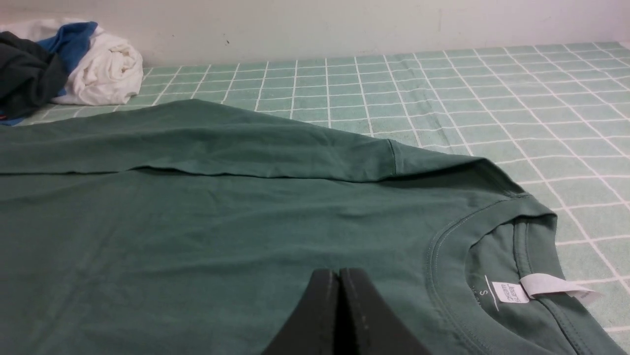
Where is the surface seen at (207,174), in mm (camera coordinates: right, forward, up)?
(-120, 461, 11)

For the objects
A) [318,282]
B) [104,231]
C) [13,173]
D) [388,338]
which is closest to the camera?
[388,338]

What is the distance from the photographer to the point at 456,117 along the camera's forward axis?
0.56m

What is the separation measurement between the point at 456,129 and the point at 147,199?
349 millimetres

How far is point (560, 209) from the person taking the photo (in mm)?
391

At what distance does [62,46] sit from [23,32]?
0.10 meters

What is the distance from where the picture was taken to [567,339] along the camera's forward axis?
276mm

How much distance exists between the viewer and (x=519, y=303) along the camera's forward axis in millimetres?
299

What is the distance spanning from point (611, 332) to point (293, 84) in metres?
0.51

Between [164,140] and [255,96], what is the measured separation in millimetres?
178

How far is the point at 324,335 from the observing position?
83mm

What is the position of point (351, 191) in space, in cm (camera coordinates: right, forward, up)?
(2.6, 42.8, -0.6)

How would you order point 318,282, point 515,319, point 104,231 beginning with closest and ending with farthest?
point 318,282 < point 515,319 < point 104,231

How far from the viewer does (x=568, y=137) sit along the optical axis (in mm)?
495

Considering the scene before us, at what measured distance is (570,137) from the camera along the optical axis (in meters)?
0.49

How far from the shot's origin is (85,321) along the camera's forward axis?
31.3 cm

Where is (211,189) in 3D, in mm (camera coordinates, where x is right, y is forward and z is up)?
(-111, 440, -3)

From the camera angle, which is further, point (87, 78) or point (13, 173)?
point (87, 78)

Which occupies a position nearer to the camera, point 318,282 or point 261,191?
point 318,282

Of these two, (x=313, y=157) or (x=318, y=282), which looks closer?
(x=318, y=282)

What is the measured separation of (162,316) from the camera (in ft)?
1.03

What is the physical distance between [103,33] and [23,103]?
0.17m
